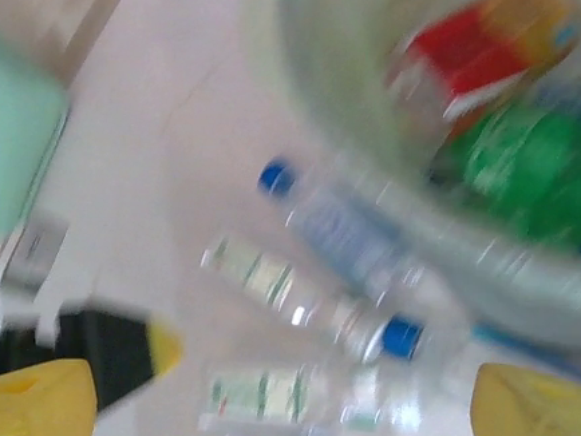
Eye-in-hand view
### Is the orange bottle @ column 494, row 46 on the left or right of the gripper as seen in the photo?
right

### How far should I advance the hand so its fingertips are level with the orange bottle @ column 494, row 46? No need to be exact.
21 cm

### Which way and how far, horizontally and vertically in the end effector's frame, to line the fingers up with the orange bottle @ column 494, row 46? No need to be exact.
right: 11 cm / up: 2 cm

